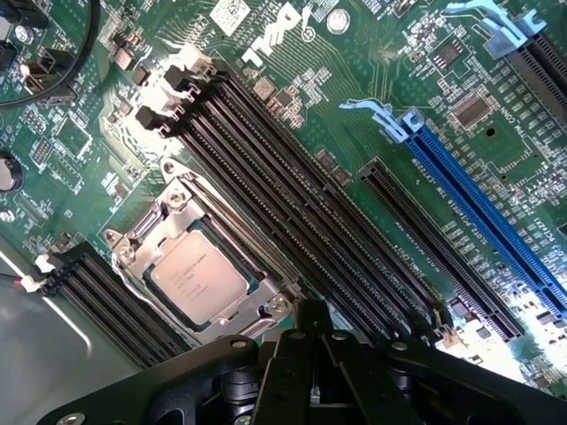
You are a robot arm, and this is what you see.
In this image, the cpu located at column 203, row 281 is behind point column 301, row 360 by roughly 7.7 cm.
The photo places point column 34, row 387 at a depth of 17.8 cm.
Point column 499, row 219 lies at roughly 12.3 cm from the camera.
